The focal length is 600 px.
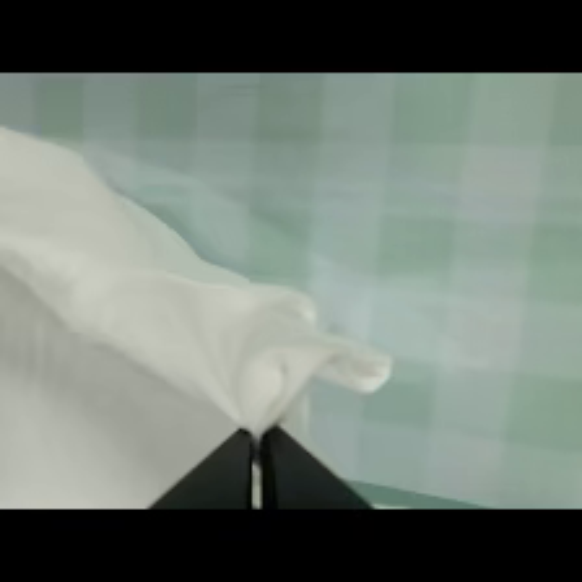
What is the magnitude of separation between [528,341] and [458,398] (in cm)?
4.9

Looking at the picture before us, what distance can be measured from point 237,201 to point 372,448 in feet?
0.557

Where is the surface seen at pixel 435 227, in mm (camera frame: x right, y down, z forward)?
(100, -53, 326)

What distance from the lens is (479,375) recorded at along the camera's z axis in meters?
0.330

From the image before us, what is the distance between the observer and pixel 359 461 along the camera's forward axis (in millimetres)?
362

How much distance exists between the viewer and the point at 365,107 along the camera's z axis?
32.9cm

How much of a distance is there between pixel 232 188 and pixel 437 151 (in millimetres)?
119

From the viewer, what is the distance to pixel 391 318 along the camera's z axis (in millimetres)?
341

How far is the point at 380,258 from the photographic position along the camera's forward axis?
33.8cm

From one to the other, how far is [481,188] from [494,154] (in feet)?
0.059

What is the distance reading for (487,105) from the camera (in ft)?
1.016

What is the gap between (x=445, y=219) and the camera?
32.3cm

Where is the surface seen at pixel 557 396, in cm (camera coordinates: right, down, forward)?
(16.2, 3.9, 31.8)

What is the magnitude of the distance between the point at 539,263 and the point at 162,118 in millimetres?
234

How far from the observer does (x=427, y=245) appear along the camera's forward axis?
0.328 meters

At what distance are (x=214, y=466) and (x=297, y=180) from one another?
0.229 m

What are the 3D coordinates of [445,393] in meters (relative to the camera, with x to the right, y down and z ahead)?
(0.109, 0.040, 0.338)

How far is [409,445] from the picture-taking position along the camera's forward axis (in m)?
0.350
